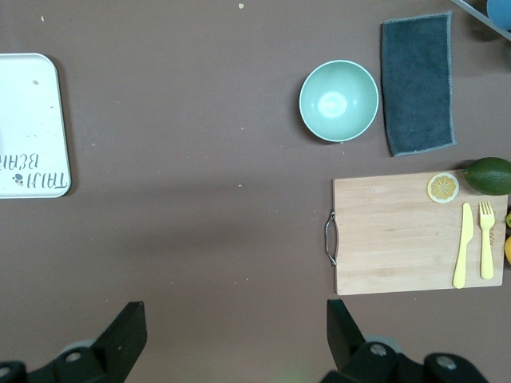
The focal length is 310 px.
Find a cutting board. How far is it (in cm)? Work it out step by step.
Position in the image: (398, 237)
Edges: (417, 173), (424, 290)
Span in the image = √((424 − 417)² + (290 − 173)²) = 117 px
Actual span ≈ 23.7 cm
Distance from the camera = focal length × actual span ÷ span in the image = 310 × 23.7 ÷ 117 = 62.8 cm
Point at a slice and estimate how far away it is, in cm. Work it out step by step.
Position in the image: (442, 185)
Edges: (431, 199), (454, 176)
Span in the image = √((454 − 431)² + (199 − 176)²) = 33 px
Actual span ≈ 5.8 cm
Distance from the camera = focal length × actual span ÷ span in the image = 310 × 5.8 ÷ 33 = 54.5 cm
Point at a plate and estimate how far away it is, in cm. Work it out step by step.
Position in the image: (34, 163)
Edges: (35, 53), (35, 197)
Span in the image = 197 − 53 = 144 px
Actual span ≈ 27.0 cm
Distance from the camera = focal length × actual span ÷ span in the image = 310 × 27.0 ÷ 144 = 58.1 cm
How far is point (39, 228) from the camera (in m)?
0.620
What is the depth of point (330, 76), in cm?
54.2
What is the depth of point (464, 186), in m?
0.581
